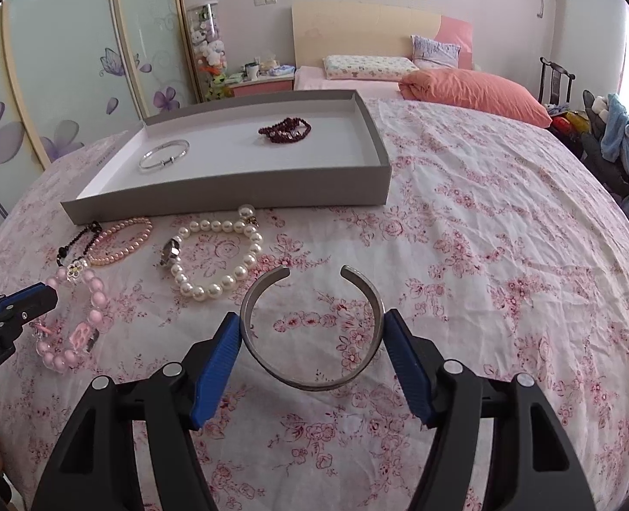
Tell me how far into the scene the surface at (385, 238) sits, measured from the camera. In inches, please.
6.8 inches
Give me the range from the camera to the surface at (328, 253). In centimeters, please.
16.6 centimeters
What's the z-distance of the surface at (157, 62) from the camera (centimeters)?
119.3 centimeters
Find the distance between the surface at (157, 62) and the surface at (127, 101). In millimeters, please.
441 millimeters
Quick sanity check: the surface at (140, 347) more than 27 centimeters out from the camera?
no
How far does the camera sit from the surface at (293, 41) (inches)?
62.5 inches
